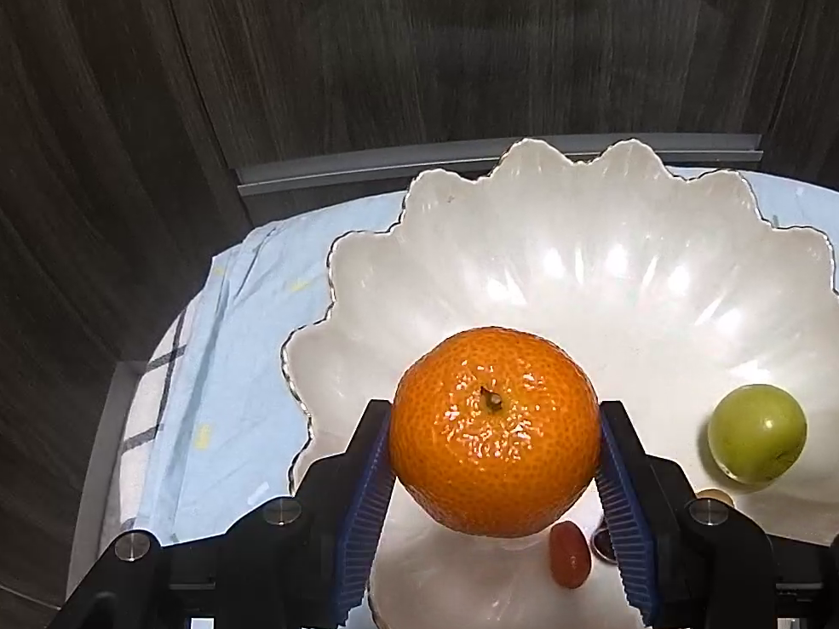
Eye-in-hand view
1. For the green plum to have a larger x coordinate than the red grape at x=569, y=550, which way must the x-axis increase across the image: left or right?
right
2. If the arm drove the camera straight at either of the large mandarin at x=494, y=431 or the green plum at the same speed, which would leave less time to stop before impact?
the large mandarin
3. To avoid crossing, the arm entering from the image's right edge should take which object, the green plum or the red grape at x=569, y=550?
the green plum
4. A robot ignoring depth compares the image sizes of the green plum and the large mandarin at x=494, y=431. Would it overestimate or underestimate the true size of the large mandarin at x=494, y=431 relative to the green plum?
overestimate
